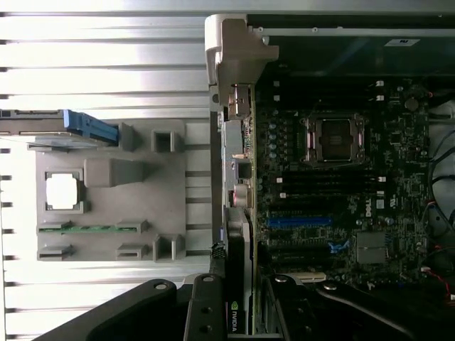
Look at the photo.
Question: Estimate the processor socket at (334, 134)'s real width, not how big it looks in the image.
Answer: 8.3 centimeters

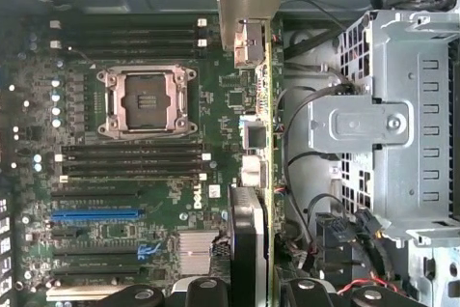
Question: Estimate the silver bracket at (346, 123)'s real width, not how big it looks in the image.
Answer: 4.8 centimeters

